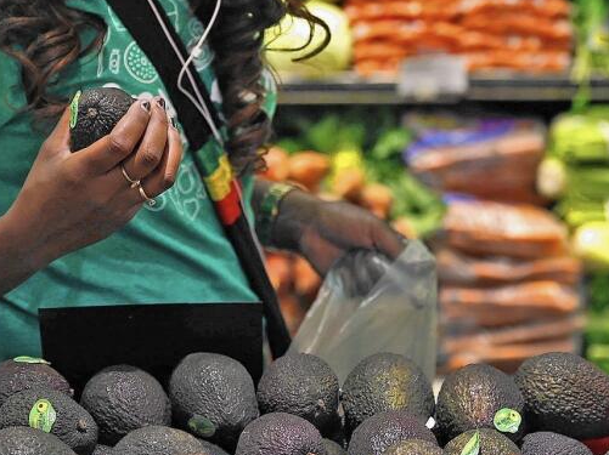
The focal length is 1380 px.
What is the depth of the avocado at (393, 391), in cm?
143.3
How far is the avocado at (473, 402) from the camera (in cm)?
141.6
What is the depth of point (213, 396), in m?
1.397
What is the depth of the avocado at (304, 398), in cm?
143.2
